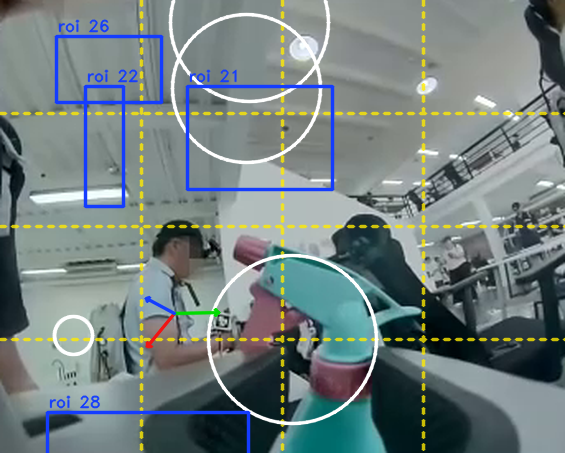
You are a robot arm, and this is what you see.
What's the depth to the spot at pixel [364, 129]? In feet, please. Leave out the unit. 22.8
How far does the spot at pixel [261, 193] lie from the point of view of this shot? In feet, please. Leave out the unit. 13.4
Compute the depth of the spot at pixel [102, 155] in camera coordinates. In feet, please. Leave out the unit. 7.9
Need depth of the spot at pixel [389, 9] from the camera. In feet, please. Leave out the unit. 11.8
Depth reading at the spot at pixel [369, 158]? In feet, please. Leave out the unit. 25.4
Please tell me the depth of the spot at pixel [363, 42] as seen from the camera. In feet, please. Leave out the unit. 14.3
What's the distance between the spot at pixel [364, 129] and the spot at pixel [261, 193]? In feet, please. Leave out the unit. 15.3
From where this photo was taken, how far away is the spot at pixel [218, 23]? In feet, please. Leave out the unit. 4.5
